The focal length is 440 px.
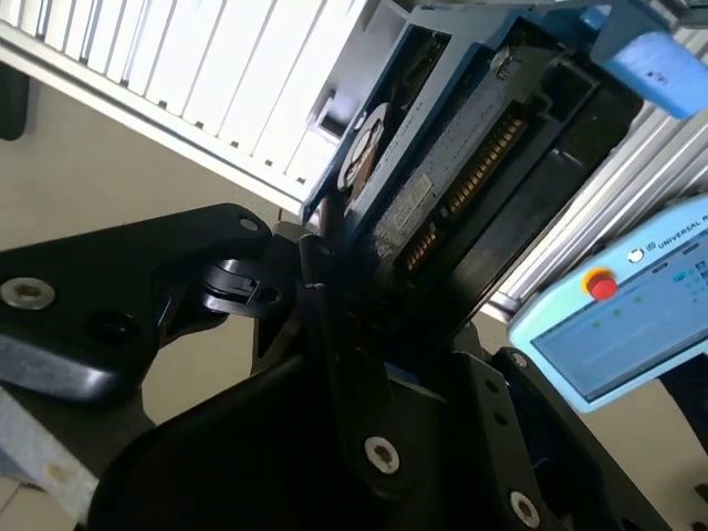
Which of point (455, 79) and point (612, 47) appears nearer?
point (612, 47)

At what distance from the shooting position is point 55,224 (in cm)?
140.7

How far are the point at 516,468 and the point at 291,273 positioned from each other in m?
0.063

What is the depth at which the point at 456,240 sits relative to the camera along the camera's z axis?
96 millimetres

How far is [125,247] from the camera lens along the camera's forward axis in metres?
0.080

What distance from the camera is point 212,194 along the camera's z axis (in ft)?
4.397

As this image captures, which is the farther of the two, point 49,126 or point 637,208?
point 49,126

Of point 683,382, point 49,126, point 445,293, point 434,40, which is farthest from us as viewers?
point 49,126

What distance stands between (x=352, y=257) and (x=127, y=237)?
62 mm

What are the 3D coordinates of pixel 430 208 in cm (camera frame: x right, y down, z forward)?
(1.8, -1.4, 10.1)

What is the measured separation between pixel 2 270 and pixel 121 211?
1.497 metres

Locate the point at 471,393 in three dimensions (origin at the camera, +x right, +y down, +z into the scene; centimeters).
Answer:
(2.4, 2.5, 8.9)

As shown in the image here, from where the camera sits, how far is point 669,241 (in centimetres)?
48.0

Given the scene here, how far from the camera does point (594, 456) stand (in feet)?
0.299

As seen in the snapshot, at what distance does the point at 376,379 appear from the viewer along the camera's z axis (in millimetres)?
79

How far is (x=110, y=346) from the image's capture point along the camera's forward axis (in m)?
0.062

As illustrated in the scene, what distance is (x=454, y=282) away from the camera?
0.098 meters

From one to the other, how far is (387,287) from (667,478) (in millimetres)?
2596

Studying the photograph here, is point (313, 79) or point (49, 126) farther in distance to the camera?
point (49, 126)

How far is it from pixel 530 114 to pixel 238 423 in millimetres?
78

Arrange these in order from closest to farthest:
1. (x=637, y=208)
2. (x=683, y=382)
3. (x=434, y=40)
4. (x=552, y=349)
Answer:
(x=434, y=40) < (x=637, y=208) < (x=552, y=349) < (x=683, y=382)

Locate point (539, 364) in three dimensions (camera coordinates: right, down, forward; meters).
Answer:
(0.242, 0.125, 0.570)

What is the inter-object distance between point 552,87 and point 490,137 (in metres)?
0.014
